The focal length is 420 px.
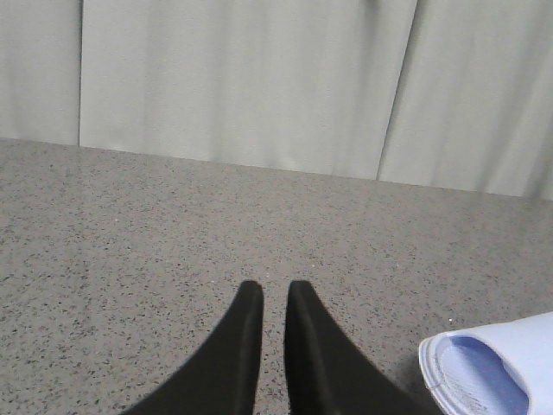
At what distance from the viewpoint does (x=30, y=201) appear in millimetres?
439

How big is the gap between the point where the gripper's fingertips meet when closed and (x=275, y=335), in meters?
0.220

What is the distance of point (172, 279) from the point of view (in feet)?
1.185

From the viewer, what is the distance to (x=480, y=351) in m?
0.286

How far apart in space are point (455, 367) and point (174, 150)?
1.508 feet

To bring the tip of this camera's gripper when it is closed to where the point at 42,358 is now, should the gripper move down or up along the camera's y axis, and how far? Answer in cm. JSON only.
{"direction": "down", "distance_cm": 7.2}

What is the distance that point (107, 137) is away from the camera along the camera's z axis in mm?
591

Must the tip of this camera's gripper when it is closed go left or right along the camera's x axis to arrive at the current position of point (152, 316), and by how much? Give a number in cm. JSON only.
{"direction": "left", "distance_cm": 9.2}

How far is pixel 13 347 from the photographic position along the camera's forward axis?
27.4cm

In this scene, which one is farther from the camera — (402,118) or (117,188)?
(402,118)

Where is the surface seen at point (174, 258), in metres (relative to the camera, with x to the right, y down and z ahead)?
(-0.094, 0.062, 0.390)

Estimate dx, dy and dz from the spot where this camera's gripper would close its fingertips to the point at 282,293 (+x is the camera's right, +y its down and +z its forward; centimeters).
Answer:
(0.5, 5.6, 25.3)

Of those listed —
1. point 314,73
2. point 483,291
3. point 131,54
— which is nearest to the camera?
point 483,291

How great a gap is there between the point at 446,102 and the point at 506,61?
112 mm

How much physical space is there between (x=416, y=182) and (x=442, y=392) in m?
0.472

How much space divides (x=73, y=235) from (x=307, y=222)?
245mm

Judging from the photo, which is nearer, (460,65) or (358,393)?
(358,393)

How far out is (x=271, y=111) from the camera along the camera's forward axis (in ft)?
2.024

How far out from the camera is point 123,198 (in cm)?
47.6

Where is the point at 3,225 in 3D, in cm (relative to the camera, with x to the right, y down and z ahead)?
(-24.9, 3.2, 39.3)

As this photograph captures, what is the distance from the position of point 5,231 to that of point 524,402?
0.419 m

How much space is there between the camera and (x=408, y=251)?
475mm

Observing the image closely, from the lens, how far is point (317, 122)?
2.047 feet

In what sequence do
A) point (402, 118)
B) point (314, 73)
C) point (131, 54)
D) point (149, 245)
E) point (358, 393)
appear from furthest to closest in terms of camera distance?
point (402, 118) → point (314, 73) → point (131, 54) → point (149, 245) → point (358, 393)

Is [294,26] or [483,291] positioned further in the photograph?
[294,26]

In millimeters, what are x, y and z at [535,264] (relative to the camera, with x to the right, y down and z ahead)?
(299, 87, 499)

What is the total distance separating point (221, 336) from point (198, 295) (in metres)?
0.277
